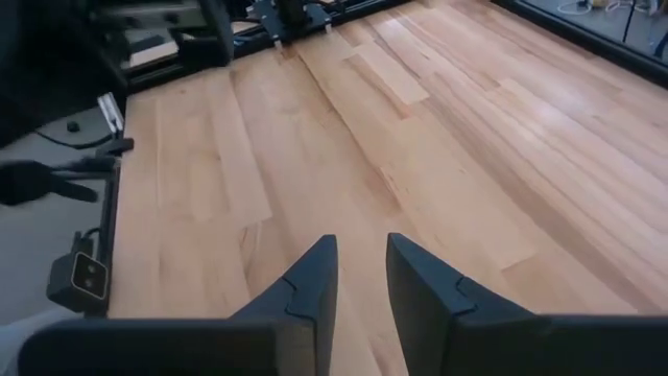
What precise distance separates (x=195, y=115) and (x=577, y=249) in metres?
0.557

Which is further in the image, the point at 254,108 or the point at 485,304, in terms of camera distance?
the point at 254,108

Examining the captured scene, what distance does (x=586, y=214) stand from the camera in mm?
338

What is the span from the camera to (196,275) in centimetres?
36.8

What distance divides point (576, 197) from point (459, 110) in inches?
7.30

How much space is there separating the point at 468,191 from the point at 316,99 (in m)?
0.280

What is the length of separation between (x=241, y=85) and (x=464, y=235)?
46.2 centimetres

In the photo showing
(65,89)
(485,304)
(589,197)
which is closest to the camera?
(485,304)

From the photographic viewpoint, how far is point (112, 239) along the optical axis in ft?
1.387

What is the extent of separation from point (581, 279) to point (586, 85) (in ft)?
1.002

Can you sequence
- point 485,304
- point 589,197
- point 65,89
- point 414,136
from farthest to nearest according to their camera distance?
point 414,136 → point 589,197 → point 65,89 → point 485,304

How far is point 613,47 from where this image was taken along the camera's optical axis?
481mm

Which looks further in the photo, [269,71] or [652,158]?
[269,71]

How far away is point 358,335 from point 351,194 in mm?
162

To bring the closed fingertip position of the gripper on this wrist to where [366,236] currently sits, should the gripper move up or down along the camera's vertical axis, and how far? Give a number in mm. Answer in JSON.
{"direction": "down", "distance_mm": 31}

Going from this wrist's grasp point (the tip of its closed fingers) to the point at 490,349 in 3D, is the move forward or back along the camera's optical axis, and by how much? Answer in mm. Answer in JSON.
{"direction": "back", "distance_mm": 58}

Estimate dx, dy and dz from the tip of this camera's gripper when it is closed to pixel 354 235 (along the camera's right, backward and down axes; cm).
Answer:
(1.4, -25.9, 3.1)

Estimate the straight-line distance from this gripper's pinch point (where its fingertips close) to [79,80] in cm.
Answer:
14.6

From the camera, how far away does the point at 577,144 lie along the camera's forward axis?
398 millimetres

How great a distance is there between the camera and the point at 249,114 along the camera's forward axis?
544mm

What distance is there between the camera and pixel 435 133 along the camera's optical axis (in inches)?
17.66

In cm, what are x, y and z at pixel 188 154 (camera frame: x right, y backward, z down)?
(-21.5, -50.7, -5.4)

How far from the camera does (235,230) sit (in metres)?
0.398

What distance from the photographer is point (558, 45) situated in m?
0.530

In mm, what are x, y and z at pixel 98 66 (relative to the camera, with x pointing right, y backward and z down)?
(-107, -154, -57)

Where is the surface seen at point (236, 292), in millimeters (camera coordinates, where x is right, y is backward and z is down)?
(-97, -346, 105)
